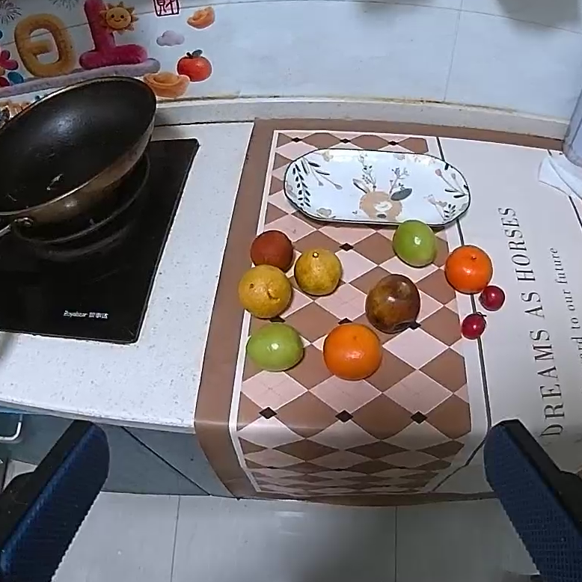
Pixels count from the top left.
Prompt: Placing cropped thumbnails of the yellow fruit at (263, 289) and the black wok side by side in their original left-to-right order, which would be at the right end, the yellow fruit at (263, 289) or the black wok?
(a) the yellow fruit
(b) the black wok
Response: a

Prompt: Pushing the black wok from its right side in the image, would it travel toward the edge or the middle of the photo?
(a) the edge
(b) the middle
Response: a

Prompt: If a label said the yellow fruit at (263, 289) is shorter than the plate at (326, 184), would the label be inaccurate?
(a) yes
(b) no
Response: b

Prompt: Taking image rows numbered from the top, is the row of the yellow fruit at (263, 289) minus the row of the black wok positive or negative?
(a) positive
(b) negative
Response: a

